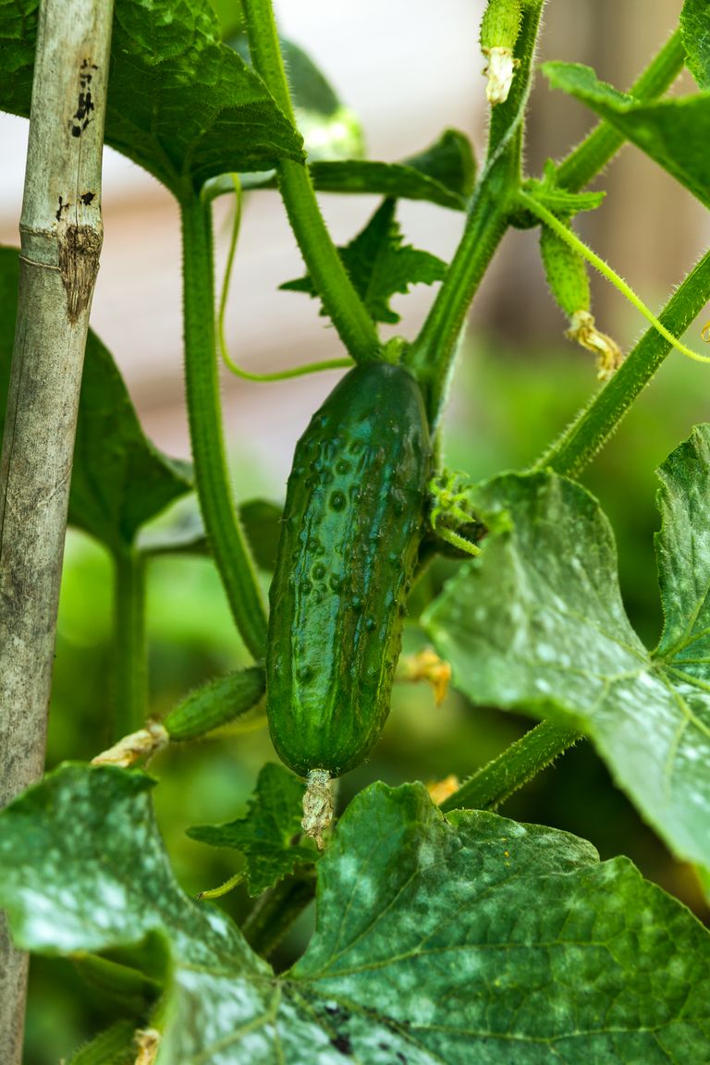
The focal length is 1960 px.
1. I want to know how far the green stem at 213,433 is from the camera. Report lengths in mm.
505
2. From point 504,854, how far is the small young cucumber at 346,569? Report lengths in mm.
76
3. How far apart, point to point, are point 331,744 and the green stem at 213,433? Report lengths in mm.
92
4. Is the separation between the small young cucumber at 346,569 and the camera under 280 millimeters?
nope
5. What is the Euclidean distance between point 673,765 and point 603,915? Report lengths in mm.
47
